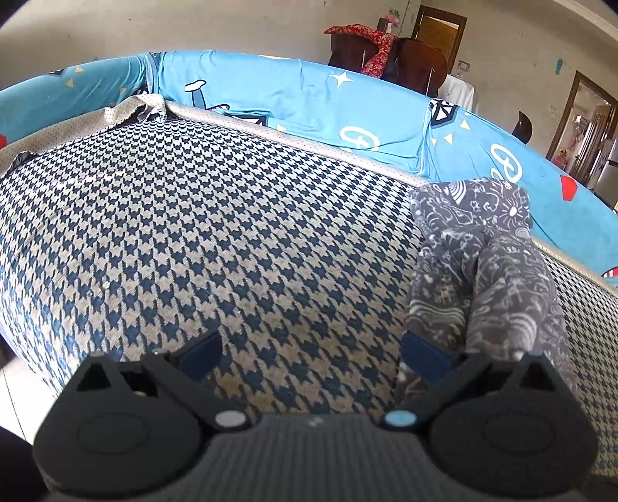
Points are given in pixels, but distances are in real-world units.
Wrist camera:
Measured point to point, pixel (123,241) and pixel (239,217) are 134 millimeters apart.
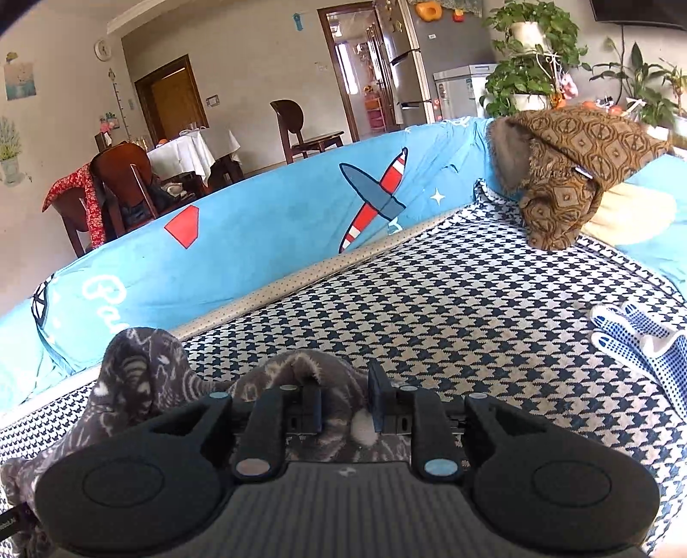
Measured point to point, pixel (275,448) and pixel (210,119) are 4343 millimeters apart.
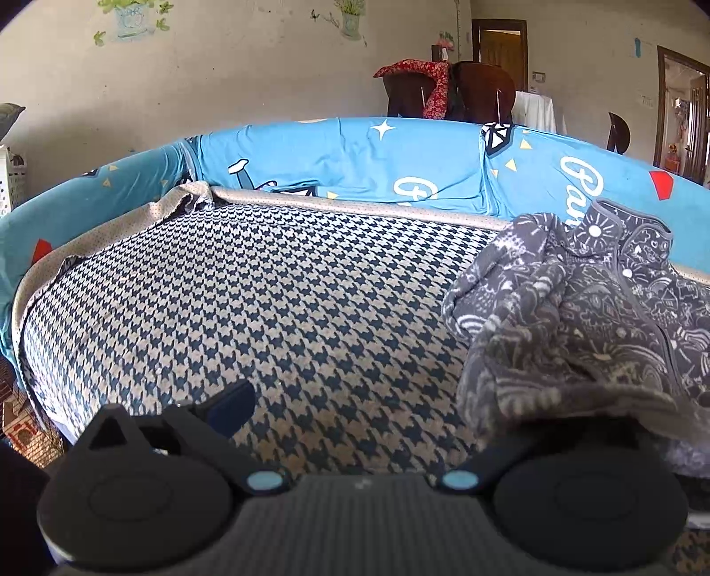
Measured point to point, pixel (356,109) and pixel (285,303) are 1716 millimeters apart.
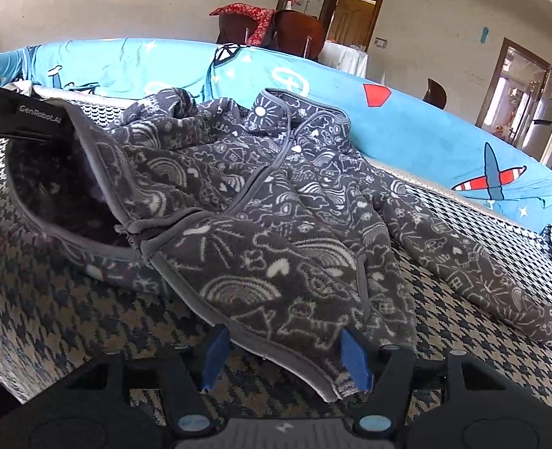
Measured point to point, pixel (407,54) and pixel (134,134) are 4209 millimeters apart.
